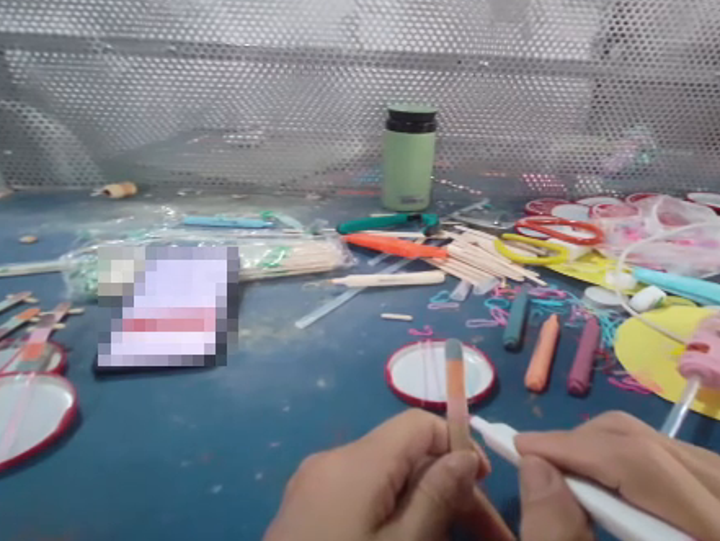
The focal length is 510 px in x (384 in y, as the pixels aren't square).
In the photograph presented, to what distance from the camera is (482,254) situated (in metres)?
0.54

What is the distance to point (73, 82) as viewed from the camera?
2.245ft

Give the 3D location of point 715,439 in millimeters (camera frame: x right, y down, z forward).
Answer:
(210, 130, 300)

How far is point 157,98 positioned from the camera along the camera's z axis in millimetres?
696

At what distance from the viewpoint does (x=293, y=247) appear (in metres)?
0.52

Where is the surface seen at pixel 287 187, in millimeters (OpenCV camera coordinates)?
(-109, -171, 782)

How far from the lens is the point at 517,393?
1.149 ft

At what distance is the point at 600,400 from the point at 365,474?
0.20 m

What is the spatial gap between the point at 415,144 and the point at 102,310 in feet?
1.37

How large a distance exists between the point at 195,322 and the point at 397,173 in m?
0.38

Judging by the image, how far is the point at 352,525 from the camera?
203 millimetres

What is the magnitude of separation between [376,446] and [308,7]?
2.125 ft

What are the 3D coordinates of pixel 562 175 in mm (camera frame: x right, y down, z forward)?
(363, -224, 847)

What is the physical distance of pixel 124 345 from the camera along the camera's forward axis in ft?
1.23

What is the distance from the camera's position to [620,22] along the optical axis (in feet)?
1.90

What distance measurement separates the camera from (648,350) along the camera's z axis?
37.5 cm
